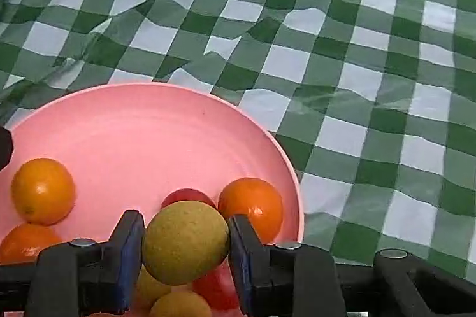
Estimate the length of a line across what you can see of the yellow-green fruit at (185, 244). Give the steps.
True span ≈ 2.4 cm
Edges: (185, 201), (185, 283)
Span in pixels = 283 - 201 = 82 px
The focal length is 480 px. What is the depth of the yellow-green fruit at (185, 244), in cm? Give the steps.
Depth = focal length × true span / span in pixels = 480 × 2.4 / 82 = 14.0 cm
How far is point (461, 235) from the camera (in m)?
0.256
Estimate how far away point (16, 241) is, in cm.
23.5
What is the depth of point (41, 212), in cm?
25.9
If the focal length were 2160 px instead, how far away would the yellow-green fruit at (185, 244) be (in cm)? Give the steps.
Depth = focal length × true span / span in pixels = 2160 × 2.4 / 82 = 63.2 cm
